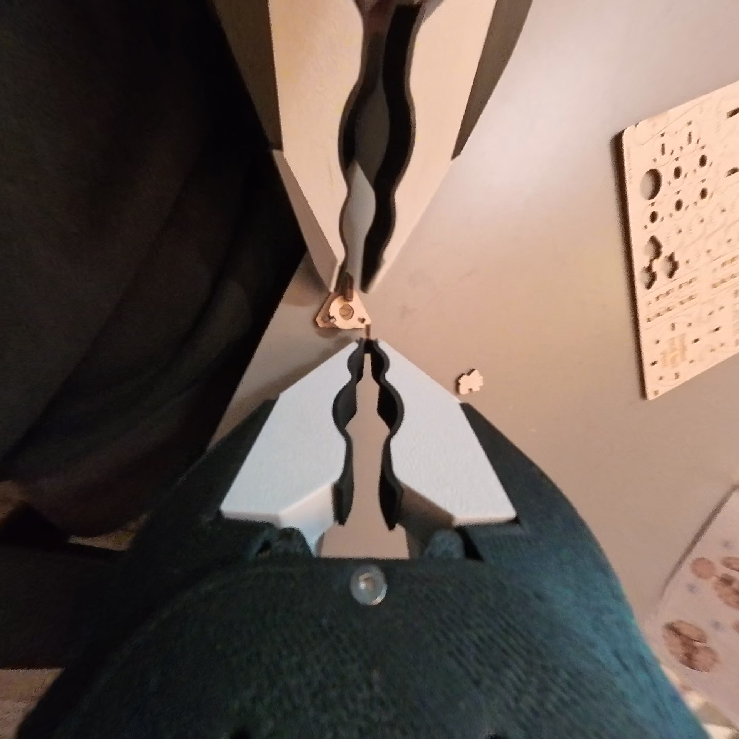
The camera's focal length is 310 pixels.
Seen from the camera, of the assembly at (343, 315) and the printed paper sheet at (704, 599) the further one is the printed paper sheet.
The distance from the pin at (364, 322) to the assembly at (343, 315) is 0.012 meters.
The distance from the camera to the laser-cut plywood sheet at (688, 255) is 0.214 meters.
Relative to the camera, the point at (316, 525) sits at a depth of 0.071 meters.
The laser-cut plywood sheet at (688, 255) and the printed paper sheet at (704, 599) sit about 0.316 meters from each other.
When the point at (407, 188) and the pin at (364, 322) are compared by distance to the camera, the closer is the point at (407, 188).
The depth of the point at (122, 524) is 0.255 meters.
